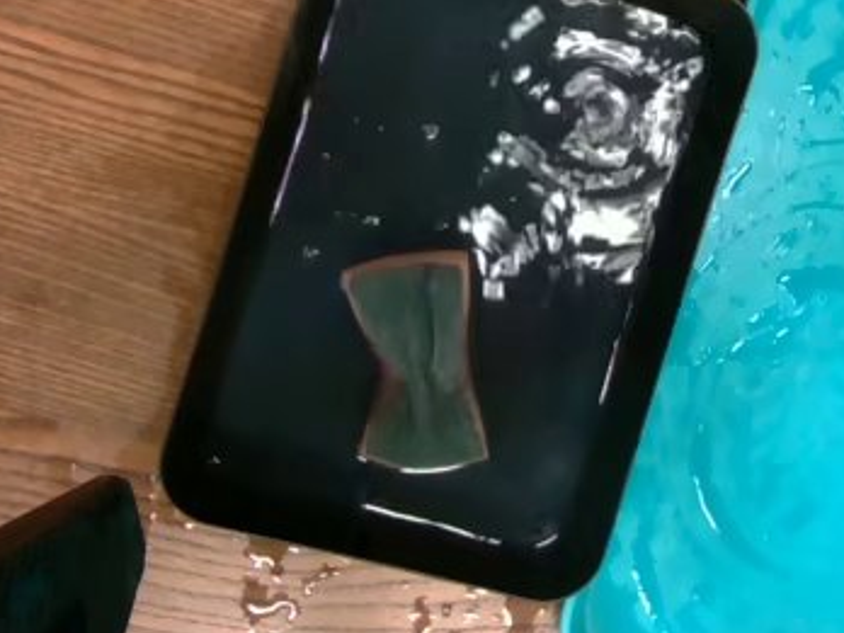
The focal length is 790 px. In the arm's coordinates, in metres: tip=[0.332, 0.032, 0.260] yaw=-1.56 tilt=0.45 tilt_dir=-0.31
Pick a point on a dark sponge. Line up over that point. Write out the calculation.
Dark sponge: at (418, 365)
Where the gripper would land: (433, 306)
Error right in the image ≈ -0.006 m
Error up in the image ≈ -0.025 m
Image right, in the arm's axes = (cos(yaw), sin(yaw)) = (cos(-1.56), sin(-1.56)) = (0.011, -1.000)
Image up, in the arm's axes = (-sin(yaw), cos(yaw)) = (1.000, 0.011)
Move = error right · image right + error up · image up = -0.006 · (0.011, -1.000) + (-0.025) · (1.000, 0.011) = (-0.025, 0.006) m
Goal = tip + move = (0.332, 0.032) + (-0.025, 0.006) = (0.307, 0.038) m
Length of the move = √((-0.025)² + 0.006²) = 0.026 m
Lined up already (within 0.02 m)? 0.026 ≥ 0.02, so no
